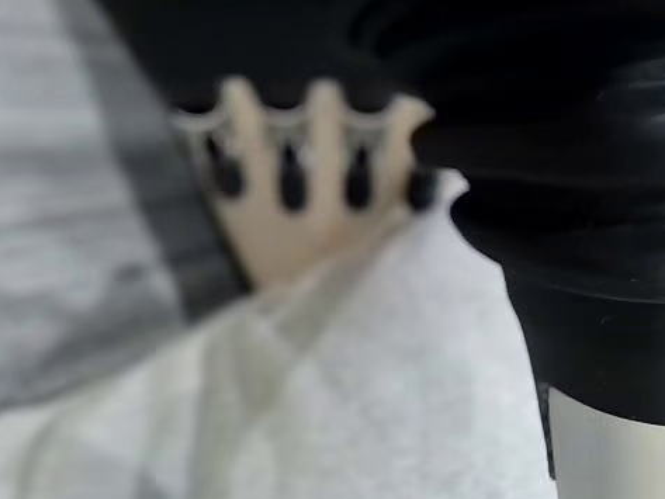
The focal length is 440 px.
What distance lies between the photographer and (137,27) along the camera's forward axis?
97 mm

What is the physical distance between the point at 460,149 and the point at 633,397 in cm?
6.2

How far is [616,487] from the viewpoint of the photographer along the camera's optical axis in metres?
0.097

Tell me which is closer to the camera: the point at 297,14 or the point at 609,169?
the point at 609,169

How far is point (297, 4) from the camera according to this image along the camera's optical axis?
0.093 meters

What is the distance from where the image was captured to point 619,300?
74 millimetres

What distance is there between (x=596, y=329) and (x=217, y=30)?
0.327 ft

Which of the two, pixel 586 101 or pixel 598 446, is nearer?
pixel 586 101

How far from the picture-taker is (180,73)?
0.114 metres

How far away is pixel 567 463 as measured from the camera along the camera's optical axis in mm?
104

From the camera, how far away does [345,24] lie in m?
0.093

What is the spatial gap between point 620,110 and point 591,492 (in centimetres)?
9.4

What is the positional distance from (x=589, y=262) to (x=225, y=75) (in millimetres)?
97

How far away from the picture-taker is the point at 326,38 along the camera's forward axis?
0.100 metres

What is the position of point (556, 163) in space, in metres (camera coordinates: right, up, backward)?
(0.032, 0.012, -0.063)

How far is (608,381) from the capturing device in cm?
8.4

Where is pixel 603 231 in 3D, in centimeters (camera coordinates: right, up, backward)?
(4.2, 0.3, -6.8)

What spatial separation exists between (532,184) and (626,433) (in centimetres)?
6.1

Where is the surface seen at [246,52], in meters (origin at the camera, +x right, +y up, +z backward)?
(-0.020, 0.047, -0.111)

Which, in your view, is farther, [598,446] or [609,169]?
[598,446]
